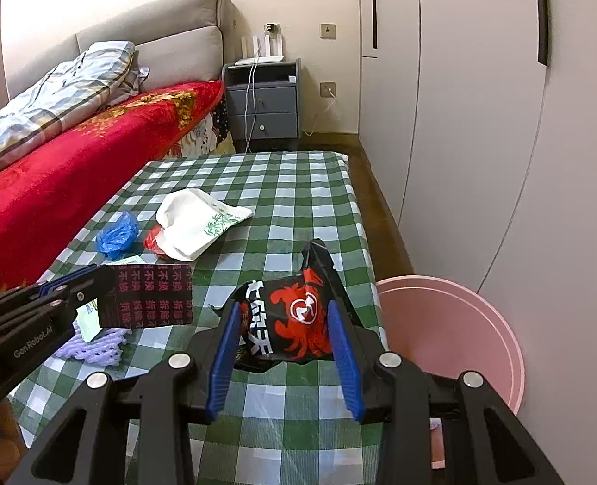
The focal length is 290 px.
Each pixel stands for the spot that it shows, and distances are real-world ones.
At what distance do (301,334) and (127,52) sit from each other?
1.468 meters

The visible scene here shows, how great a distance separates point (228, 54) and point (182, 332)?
4.567ft

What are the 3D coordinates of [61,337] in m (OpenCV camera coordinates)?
(-0.108, 0.044, 0.090)

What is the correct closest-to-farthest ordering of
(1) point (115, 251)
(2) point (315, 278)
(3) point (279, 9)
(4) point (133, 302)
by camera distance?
(2) point (315, 278) → (4) point (133, 302) → (1) point (115, 251) → (3) point (279, 9)

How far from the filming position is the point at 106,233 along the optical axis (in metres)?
0.344

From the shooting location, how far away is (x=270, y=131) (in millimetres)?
1225

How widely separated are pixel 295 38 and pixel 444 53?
3.727 feet

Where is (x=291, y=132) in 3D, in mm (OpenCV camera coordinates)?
(-29, -502, 1225)

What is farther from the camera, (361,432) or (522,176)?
(522,176)

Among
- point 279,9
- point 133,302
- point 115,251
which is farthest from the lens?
point 279,9

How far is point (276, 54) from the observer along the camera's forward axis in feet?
4.207

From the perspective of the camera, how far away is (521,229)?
27.5cm

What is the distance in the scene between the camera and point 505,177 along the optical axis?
0.304 meters

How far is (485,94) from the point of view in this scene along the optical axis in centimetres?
31.6

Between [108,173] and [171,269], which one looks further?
[108,173]

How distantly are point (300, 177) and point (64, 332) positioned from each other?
1.563 feet

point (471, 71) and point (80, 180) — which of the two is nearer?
point (471, 71)

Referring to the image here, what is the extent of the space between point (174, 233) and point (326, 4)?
4.930 feet

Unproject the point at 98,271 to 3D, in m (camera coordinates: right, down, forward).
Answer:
(-0.130, 0.019, 0.152)

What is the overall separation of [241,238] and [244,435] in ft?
0.832

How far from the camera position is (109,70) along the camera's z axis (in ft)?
2.724

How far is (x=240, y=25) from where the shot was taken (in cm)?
117.7

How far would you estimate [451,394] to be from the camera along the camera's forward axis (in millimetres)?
66
